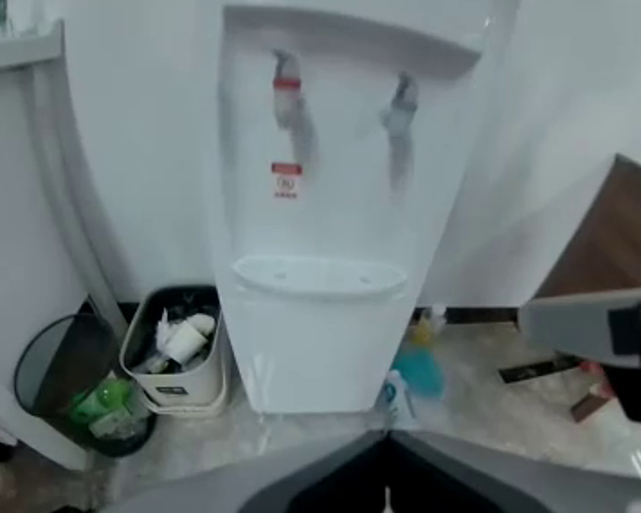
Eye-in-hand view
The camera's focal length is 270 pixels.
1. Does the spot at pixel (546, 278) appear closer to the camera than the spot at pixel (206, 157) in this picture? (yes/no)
no
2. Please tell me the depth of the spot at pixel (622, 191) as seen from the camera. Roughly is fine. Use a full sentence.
The camera's distance to the spot at pixel (622, 191) comes out to 469mm.
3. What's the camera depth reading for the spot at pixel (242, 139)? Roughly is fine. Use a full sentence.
From the lens, the spot at pixel (242, 139) is about 290mm away.
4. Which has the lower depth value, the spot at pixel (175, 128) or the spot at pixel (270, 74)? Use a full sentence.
Weighing the spot at pixel (175, 128) against the spot at pixel (270, 74) for camera distance, the nearer is the spot at pixel (270, 74).
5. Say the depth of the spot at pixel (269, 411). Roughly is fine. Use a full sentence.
From where the picture was taken, the spot at pixel (269, 411) is about 589mm away.
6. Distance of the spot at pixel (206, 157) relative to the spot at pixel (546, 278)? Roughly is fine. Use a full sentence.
The segment joining the spot at pixel (546, 278) and the spot at pixel (206, 157) has a length of 1018mm.
